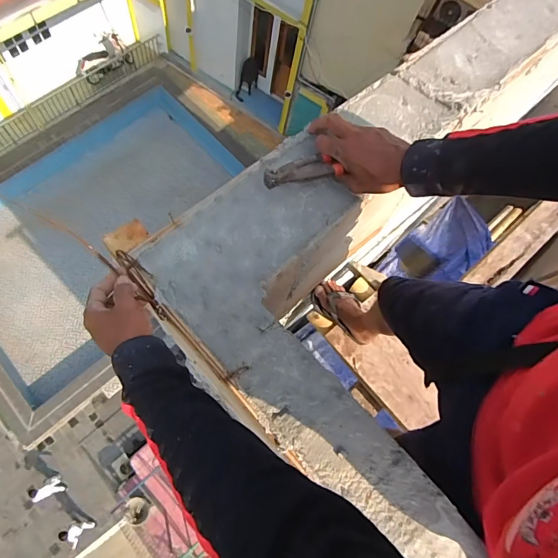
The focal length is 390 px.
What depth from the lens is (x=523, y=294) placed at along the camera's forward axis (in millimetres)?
592

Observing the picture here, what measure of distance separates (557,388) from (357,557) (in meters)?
0.202

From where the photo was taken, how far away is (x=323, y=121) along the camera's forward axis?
0.570m

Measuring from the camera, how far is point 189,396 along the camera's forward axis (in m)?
0.386

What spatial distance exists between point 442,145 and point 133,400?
45.1 centimetres

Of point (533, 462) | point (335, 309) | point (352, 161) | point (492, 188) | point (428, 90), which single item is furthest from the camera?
point (335, 309)

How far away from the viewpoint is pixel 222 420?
0.375 m

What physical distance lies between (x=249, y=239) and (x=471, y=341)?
1.109 feet

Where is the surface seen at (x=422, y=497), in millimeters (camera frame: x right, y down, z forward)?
(160, 252, 472)

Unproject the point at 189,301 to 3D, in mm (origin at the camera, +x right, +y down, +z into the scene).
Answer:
(-122, 31, 509)

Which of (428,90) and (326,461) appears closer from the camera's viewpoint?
(326,461)

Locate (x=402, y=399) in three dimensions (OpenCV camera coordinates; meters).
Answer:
(0.357, 0.360, 1.224)

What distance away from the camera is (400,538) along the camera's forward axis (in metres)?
0.453

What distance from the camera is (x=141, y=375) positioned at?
1.245ft

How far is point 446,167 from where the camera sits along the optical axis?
48.7 centimetres

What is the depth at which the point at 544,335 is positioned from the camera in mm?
505

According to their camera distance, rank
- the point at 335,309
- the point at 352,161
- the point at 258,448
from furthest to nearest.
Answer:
the point at 335,309
the point at 352,161
the point at 258,448

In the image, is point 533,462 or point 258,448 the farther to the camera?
point 258,448

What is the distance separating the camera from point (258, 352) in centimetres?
49.8

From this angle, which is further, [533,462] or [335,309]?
[335,309]

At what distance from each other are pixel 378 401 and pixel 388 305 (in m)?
0.582

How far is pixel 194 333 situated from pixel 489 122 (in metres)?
2.057

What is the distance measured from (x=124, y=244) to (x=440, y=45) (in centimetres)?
62.1
